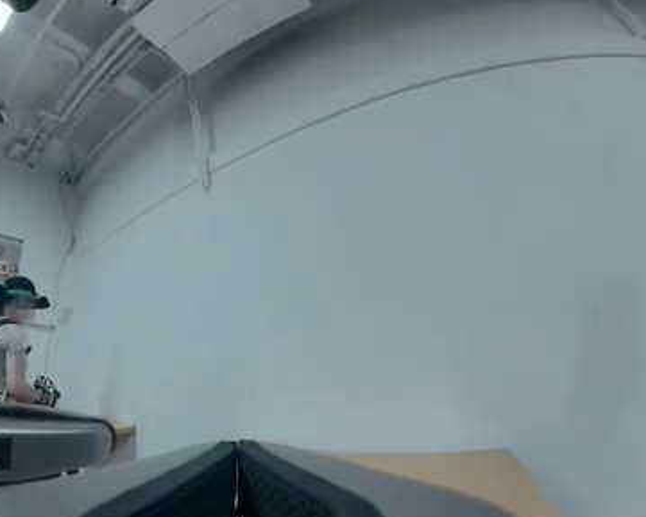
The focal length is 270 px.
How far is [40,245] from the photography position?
1526 mm

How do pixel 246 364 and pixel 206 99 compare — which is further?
pixel 206 99

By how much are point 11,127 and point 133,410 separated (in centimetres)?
242.6

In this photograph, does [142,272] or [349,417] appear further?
[142,272]

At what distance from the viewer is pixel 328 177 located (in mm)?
1149

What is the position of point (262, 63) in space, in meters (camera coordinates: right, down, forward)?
(-0.294, -1.213, 1.518)

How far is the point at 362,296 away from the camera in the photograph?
0.98 m

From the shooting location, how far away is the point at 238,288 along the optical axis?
1.13 m

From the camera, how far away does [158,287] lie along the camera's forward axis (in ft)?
4.26

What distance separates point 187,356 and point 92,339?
3.365 ft

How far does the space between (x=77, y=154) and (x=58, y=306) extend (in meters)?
1.43

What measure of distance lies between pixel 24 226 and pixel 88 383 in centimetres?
151.8

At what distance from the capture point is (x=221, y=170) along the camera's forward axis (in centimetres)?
136.5

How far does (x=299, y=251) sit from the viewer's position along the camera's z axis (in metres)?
1.10

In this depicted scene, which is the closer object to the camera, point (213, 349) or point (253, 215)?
point (213, 349)

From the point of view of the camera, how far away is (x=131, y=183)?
1.65m

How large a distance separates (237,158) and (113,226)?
1139mm

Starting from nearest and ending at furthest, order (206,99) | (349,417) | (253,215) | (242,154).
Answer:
(349,417)
(253,215)
(242,154)
(206,99)

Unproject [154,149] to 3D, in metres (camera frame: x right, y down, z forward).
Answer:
(-1.129, -0.832, 1.651)

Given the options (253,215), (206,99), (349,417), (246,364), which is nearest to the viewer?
(349,417)

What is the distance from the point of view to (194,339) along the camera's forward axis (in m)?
1.13

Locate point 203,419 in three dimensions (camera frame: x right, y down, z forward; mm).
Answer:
(-507, 728, 999)

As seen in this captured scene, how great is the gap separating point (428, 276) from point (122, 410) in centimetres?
174.1
